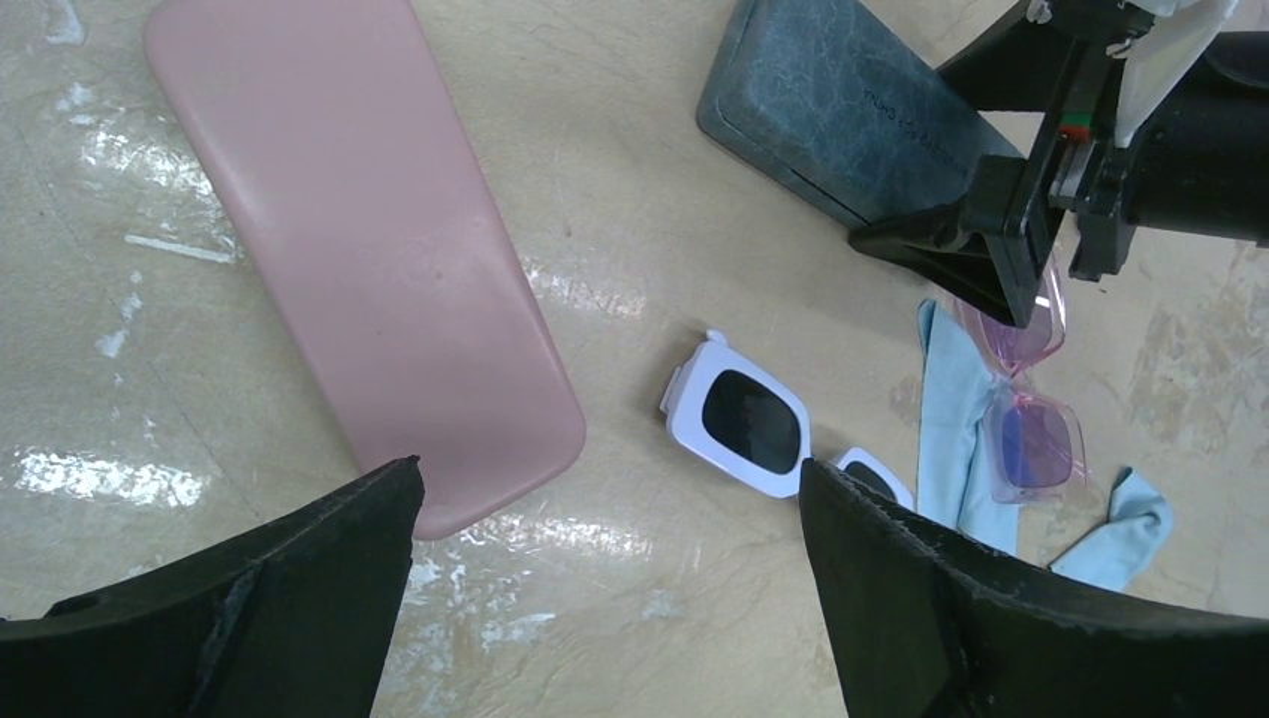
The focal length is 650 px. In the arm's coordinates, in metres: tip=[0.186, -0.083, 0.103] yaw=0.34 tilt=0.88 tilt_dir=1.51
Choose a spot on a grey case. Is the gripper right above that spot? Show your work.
Grey case: at (831, 108)
Where the gripper would land: (530, 428)
Offset right in the picture ≈ 0.115 m
Offset up in the picture ≈ 0.117 m
Picture right, in the arm's axes = (cos(yaw), sin(yaw)) = (cos(0.34), sin(0.34)) = (0.943, 0.333)
Picture up, in the arm's axes = (-sin(yaw), cos(yaw)) = (-0.333, 0.943)
Move = offset right × picture right + offset up × picture up = 0.115 × (0.943, 0.333) + 0.117 × (-0.333, 0.943) = (0.069, 0.149) m
Target = tip + move = (0.186, -0.083) + (0.069, 0.149) = (0.255, 0.066) m
Distance to move = √(0.069² + 0.149²) = 0.164 m
Lined up (within 0.02 m)? 0.164 ≥ 0.02, so no
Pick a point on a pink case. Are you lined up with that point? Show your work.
Pink case: at (301, 83)
Where the gripper would land: (530, 428)
Offset right in the picture ≈ -0.064 m
Offset up in the picture ≈ 0.098 m
Picture right, in the arm's axes = (cos(yaw), sin(yaw)) = (cos(0.34), sin(0.34)) = (0.943, 0.333)
Picture up, in the arm's axes = (-sin(yaw), cos(yaw)) = (-0.333, 0.943)
Move = offset right × picture right + offset up × picture up = -0.064 × (0.943, 0.333) + 0.098 × (-0.333, 0.943) = (-0.093, 0.071) m
Target = tip + move = (0.186, -0.083) + (-0.093, 0.071) = (0.093, -0.012) m
Distance to move = √((-0.093)² + 0.071²) = 0.117 m
Lined up (within 0.02 m)? 0.117 ≥ 0.02, so no
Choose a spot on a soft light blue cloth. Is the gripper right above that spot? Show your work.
Soft light blue cloth: at (1108, 557)
Where the gripper would land: (530, 428)
Offset right in the picture ≈ 0.382 m
Offset up in the picture ≈ -0.110 m
Picture right, in the arm's axes = (cos(yaw), sin(yaw)) = (cos(0.34), sin(0.34)) = (0.943, 0.333)
Picture up, in the arm's axes = (-sin(yaw), cos(yaw)) = (-0.333, 0.943)
Move = offset right × picture right + offset up × picture up = 0.382 × (0.943, 0.333) + (-0.110) × (-0.333, 0.943) = (0.397, 0.023) m
Target = tip + move = (0.186, -0.083) + (0.397, 0.023) = (0.583, -0.060) m
Distance to move = √(0.397² + 0.023²) = 0.398 m
Lined up (within 0.02 m)? 0.398 ≥ 0.02, so no
